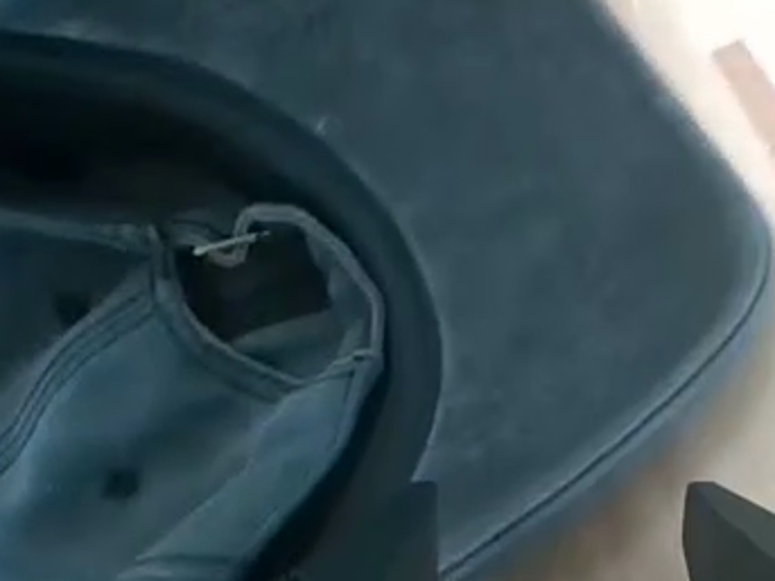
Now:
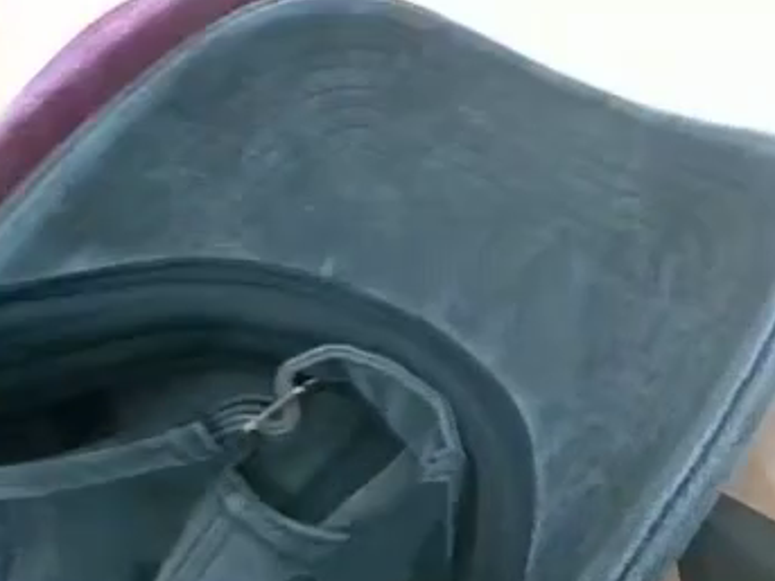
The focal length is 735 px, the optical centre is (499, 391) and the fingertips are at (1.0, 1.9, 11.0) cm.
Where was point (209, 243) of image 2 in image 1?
[212, 54]
